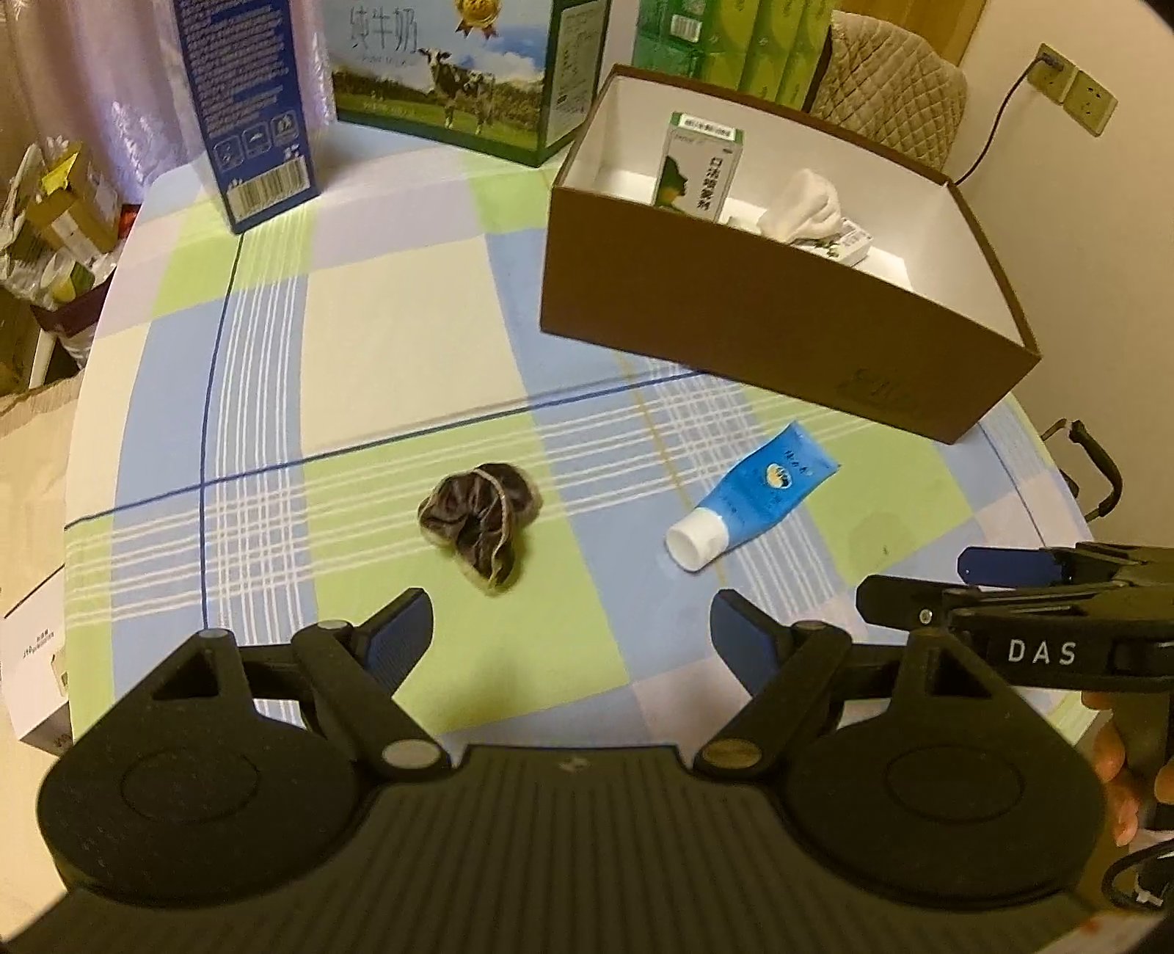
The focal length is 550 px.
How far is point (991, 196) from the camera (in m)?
0.688
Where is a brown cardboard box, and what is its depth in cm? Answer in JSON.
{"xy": [633, 276], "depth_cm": 31.1}
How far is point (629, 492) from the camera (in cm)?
31.9
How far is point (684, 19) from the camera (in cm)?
38.4
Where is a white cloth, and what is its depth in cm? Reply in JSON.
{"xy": [805, 210], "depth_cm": 39.4}
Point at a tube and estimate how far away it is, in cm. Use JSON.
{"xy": [772, 481], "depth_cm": 32.3}
